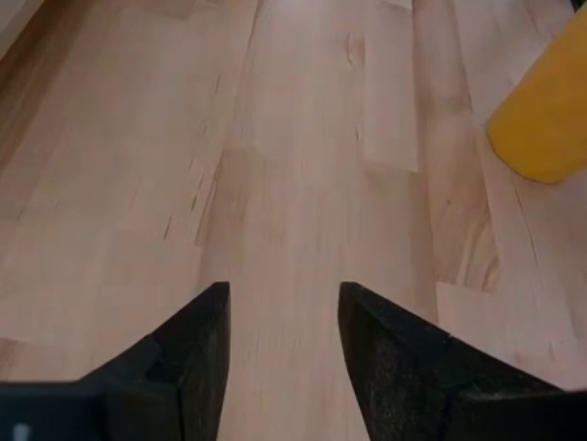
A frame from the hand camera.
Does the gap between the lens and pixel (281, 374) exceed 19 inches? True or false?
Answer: false
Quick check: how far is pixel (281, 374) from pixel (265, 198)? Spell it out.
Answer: four inches
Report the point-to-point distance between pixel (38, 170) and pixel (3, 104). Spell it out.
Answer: two inches
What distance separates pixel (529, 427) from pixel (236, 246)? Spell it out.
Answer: eight inches
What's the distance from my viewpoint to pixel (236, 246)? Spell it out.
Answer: nine inches
